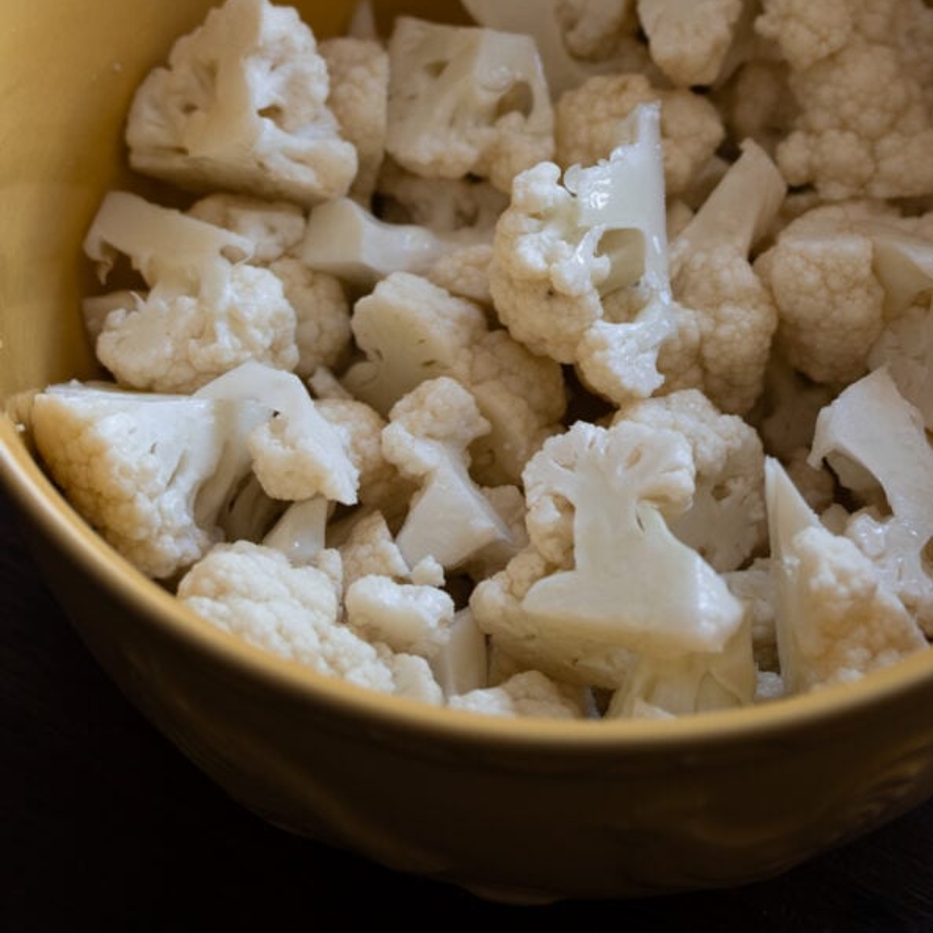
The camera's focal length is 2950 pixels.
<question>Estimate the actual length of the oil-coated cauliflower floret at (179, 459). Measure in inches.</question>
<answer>1.9 in.</answer>
